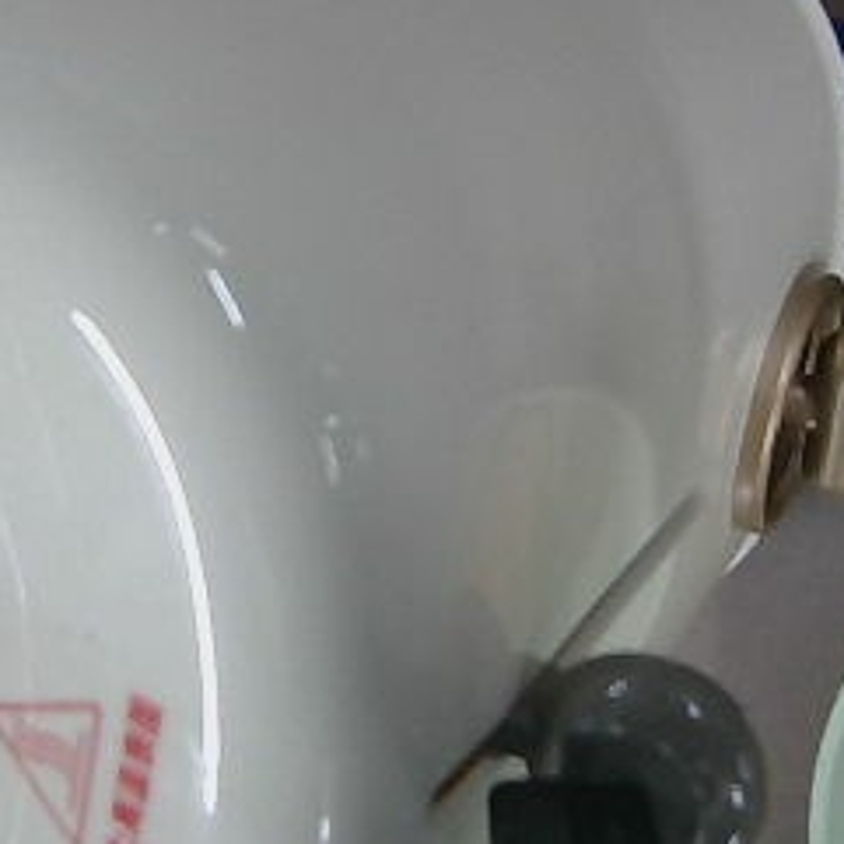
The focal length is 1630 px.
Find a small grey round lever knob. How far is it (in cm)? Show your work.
Pixel: (670, 758)
Edges: (557, 671), (756, 831)
Size in pixels = sqrt((756 - 557)^2 + (831 - 671)^2) = 255 px
True size ≈ 2.4 cm
Depth = focal length * true size / size in pixels = 1630 * 2.4 / 255 = 15.3 cm
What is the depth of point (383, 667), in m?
0.14
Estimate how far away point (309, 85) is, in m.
0.15
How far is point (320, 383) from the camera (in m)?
0.14
